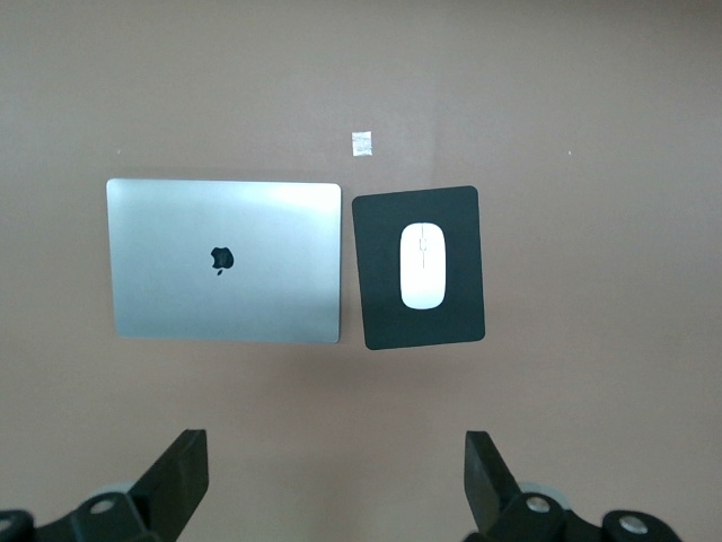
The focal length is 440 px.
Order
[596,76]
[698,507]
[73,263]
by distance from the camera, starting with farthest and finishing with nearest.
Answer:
[698,507]
[73,263]
[596,76]

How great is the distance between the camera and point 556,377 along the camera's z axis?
1.982 ft

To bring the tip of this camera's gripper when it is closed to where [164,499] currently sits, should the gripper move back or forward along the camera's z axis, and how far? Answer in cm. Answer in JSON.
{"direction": "back", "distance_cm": 4.5}

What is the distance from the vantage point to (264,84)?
547mm

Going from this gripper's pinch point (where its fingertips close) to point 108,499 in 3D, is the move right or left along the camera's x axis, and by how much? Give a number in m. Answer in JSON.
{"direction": "left", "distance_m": 0.055}

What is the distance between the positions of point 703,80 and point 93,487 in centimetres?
99.6

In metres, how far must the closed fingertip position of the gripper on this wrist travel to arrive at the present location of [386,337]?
0.435

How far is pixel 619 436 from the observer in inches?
24.29

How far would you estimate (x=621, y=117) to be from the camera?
54.8cm

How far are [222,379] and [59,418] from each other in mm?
249

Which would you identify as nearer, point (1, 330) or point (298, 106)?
point (298, 106)

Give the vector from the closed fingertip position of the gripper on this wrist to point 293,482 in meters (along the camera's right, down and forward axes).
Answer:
(-0.093, 0.239, 0.471)

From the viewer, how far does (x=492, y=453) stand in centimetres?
13.0

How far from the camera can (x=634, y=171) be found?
558 millimetres

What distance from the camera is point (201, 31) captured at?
1.762 ft

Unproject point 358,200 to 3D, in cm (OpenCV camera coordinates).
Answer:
(-0.8, -9.8, 56.8)

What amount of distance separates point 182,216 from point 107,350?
222 mm

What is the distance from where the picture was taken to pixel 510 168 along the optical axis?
560mm

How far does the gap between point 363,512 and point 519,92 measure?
2.027 ft

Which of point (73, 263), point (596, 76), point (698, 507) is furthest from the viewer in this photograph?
point (698, 507)

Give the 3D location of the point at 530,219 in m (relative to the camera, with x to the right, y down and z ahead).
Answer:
(0.217, -0.073, 0.570)

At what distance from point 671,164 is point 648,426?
361 mm

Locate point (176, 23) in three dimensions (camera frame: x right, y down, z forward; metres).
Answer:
(-0.233, -0.313, 0.536)

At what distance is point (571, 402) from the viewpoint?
2.001 feet

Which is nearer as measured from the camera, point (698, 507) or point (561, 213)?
point (561, 213)

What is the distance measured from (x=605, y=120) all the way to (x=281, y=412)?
0.579 m

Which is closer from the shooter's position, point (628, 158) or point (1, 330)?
point (628, 158)
